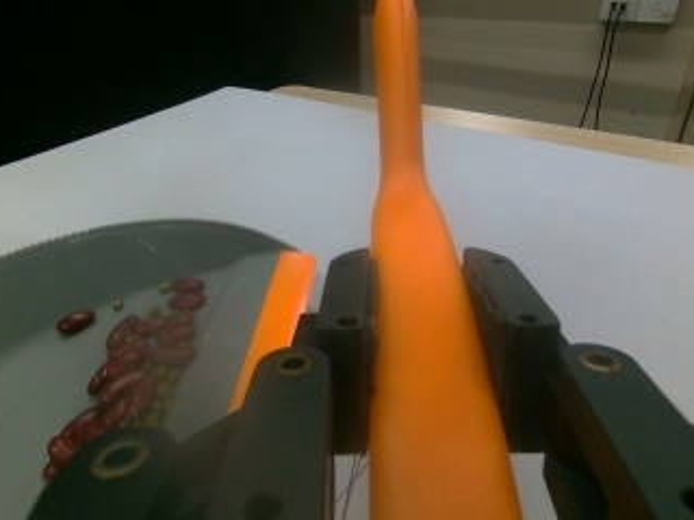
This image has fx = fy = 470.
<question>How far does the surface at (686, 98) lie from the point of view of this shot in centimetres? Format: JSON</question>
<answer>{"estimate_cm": 116}</answer>
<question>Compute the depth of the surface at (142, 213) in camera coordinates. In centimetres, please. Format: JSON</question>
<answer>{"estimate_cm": 33}</answer>
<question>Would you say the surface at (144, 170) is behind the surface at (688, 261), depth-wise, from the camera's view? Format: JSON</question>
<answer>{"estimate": true}</answer>
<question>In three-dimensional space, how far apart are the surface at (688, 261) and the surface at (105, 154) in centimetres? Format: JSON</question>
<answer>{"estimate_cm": 46}</answer>
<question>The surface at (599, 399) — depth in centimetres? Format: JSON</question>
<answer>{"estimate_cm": 6}</answer>
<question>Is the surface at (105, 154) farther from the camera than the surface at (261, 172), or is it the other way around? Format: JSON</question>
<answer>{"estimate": "surface at (105, 154)"}</answer>
